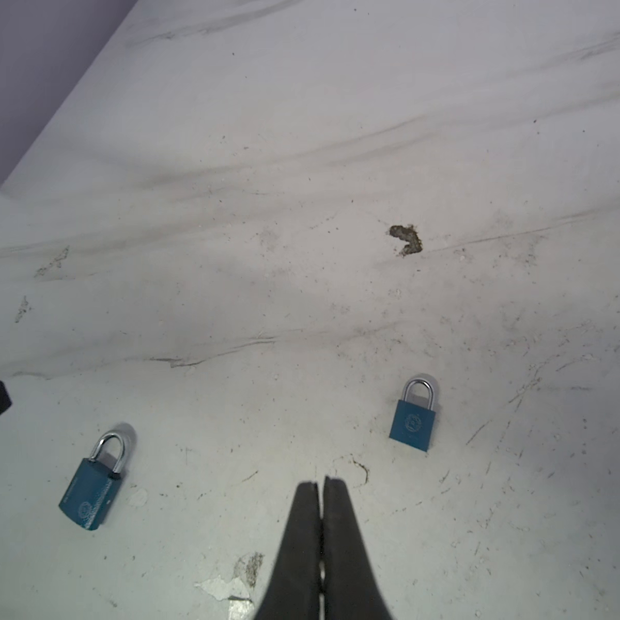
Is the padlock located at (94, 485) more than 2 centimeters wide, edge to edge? yes
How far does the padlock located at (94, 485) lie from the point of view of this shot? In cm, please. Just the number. 26.1
